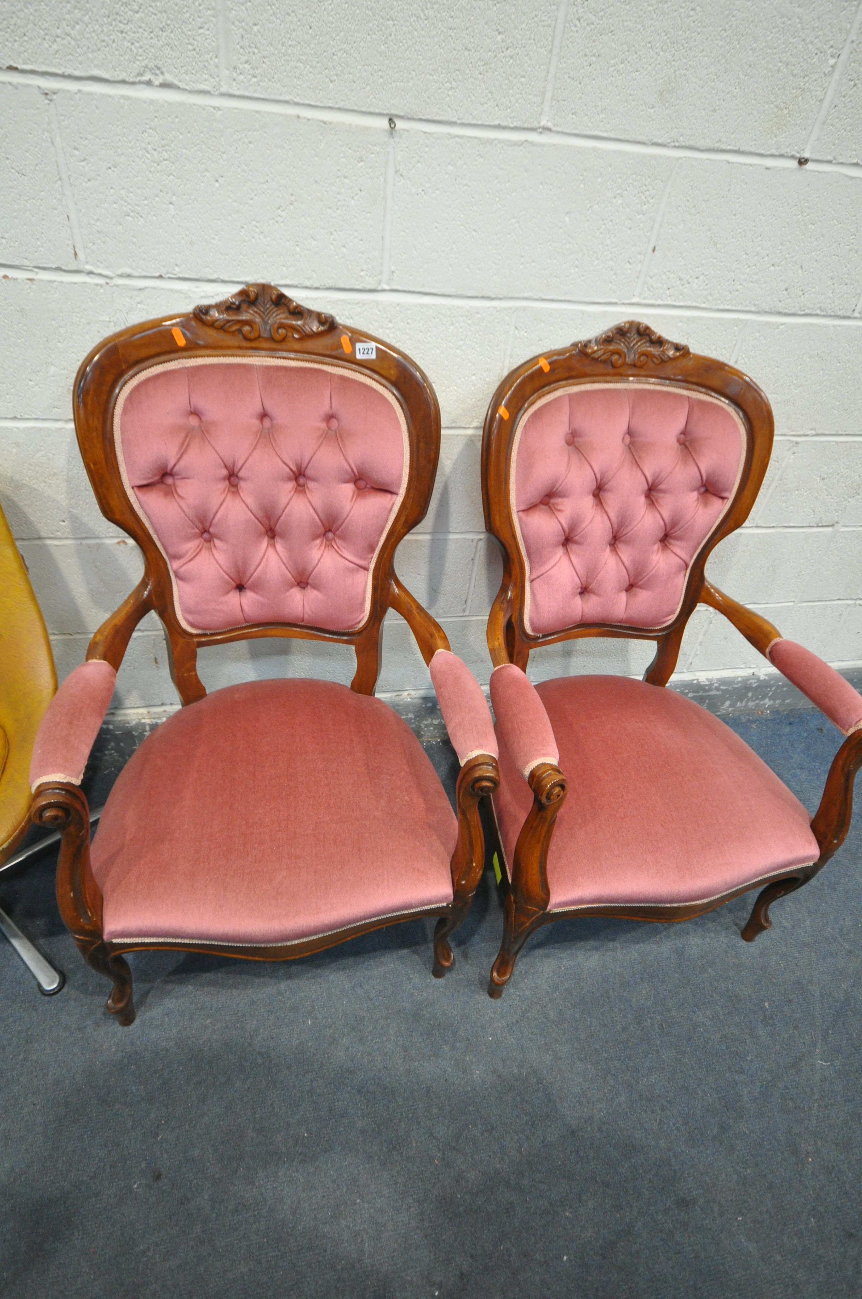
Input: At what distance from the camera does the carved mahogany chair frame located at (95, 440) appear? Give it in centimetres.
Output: around 106.4 centimetres
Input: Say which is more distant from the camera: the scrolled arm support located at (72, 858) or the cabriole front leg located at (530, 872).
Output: the cabriole front leg
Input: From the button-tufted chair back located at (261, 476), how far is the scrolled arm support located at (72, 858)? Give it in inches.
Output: around 24.1 inches
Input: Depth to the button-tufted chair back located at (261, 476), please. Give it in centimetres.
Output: around 115.9 centimetres
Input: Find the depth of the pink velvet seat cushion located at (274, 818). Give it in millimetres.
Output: around 1068 millimetres
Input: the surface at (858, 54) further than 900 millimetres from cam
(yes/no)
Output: yes
